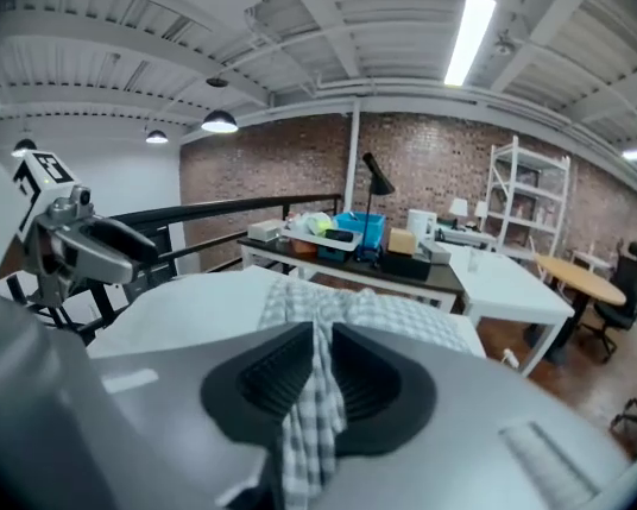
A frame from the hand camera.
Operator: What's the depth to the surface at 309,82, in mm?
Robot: 2151
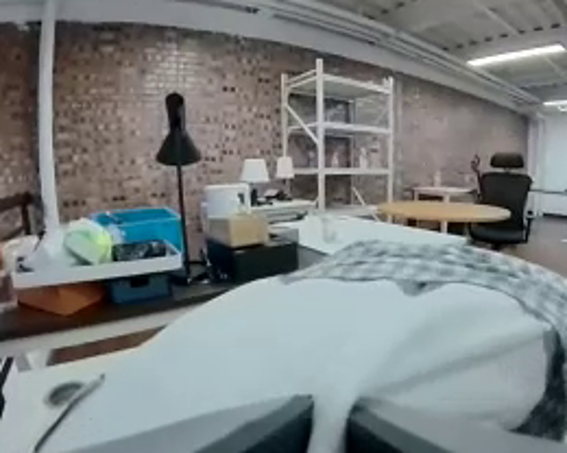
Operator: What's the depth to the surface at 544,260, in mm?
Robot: 3143
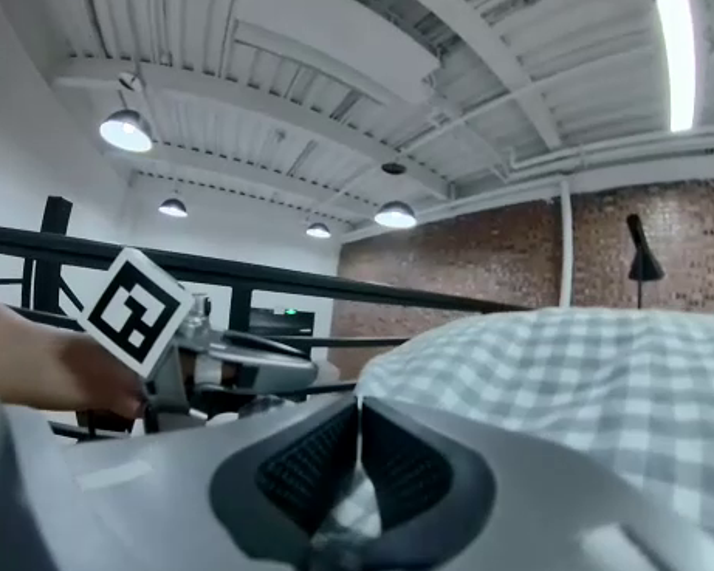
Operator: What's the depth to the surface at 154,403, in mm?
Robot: 125
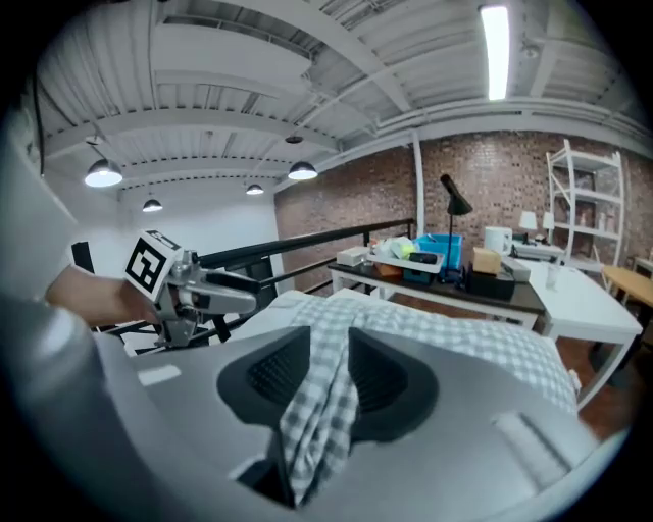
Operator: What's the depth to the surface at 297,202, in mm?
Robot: 5143
